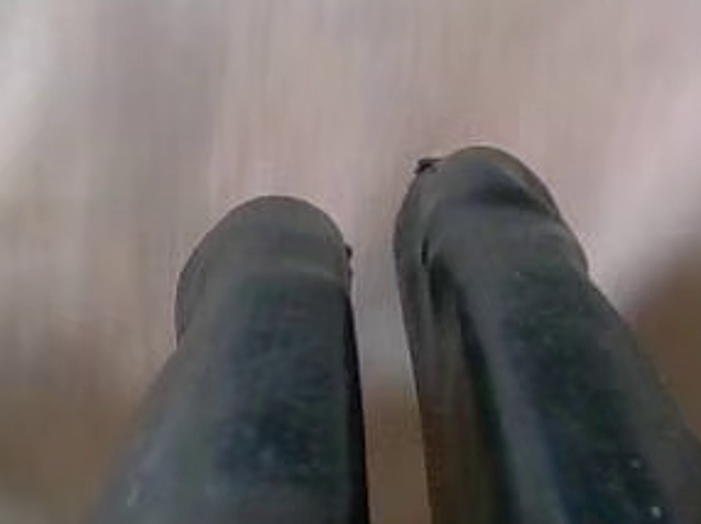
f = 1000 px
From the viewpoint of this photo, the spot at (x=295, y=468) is 59 mm away.
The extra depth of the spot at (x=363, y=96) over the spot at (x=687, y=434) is 53 mm.
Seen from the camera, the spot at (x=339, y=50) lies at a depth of 117 mm.
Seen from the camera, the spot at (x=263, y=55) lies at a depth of 117 mm.
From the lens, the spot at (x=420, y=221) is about 89 mm away.
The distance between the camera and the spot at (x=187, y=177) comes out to 118 mm.
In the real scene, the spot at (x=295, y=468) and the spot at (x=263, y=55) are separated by 69 mm, point to point.
